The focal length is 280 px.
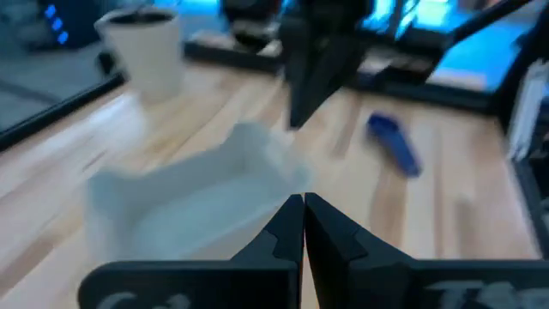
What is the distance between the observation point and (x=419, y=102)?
0.545m

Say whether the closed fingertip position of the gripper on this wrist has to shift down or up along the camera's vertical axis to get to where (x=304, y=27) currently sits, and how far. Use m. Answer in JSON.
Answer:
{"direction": "up", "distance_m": 0.118}

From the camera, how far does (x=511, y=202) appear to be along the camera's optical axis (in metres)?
0.359

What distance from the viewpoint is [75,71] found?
106.26 inches

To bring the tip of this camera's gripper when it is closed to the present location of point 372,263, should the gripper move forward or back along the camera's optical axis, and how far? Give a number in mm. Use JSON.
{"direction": "back", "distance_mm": 53}

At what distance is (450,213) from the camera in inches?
13.61

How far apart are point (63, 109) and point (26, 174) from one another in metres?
0.160

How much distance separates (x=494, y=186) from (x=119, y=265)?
472mm

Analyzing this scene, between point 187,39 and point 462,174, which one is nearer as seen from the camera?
point 462,174

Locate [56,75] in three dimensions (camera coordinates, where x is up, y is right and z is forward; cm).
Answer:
(78.1, -211.7, 263.3)

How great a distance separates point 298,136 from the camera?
0.461m

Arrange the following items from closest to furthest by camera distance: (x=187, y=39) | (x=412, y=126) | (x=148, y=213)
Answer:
(x=148, y=213) → (x=412, y=126) → (x=187, y=39)

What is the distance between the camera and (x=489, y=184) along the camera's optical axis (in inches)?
15.08

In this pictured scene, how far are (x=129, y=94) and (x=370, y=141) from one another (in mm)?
474

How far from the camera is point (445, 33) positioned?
194 mm

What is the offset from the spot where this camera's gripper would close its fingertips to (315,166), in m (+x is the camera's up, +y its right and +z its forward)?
(0.005, 0.046, 0.297)

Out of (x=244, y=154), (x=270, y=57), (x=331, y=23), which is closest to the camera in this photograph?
(x=331, y=23)

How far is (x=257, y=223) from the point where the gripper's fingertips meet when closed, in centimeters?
18.0

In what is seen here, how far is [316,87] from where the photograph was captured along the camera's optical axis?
21.4 cm

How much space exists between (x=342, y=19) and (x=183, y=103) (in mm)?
397

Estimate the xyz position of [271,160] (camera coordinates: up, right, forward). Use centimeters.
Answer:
(-0.3, -0.7, 35.2)

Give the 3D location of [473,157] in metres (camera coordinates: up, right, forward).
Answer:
(0.000, 0.304, 0.425)

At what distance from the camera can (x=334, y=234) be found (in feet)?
0.233

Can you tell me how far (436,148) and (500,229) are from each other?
6.02 inches

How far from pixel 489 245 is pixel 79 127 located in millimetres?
626

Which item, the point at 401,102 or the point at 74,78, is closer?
the point at 401,102

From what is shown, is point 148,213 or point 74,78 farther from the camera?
point 74,78
